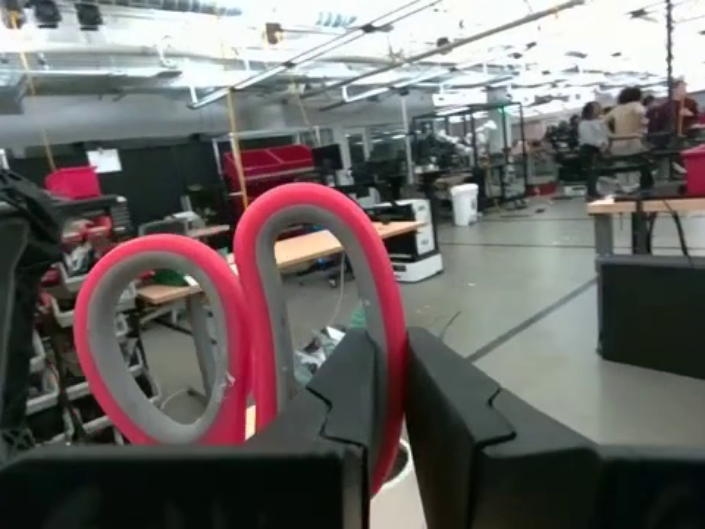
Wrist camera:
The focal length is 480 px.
Camera-to-point x=19, y=91 range? Measure in feet. Digits only.
13.4

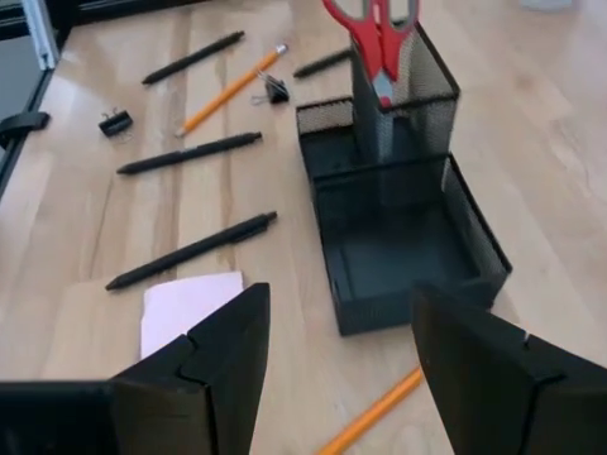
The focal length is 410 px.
Camera-to-point x=530, y=178 range? Measure in feet. Digits only.
1.1

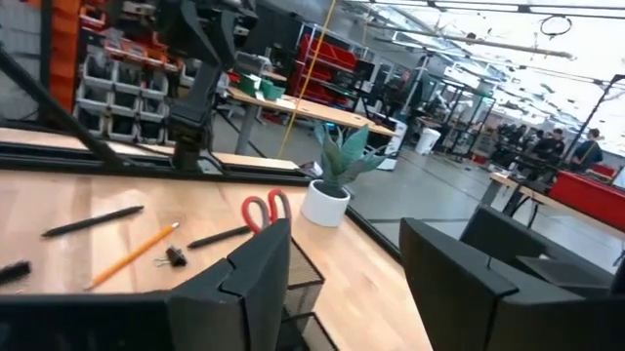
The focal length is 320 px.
Camera-to-point x=181, y=212 range? Measure in feet. Digits only.
1.9

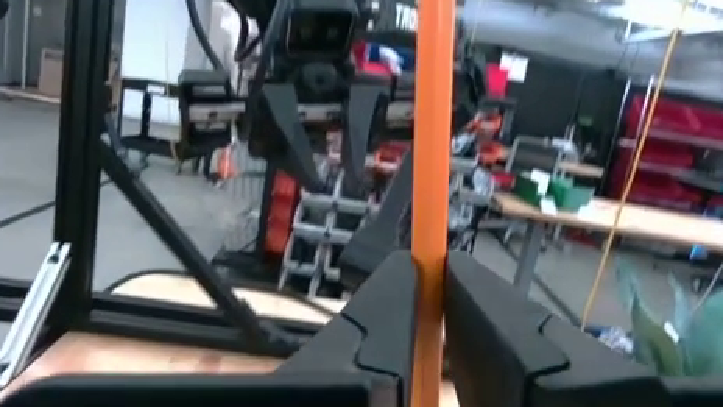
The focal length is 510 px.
Camera-to-point x=151, y=14 range? Measure in feet. Digits only.
16.4

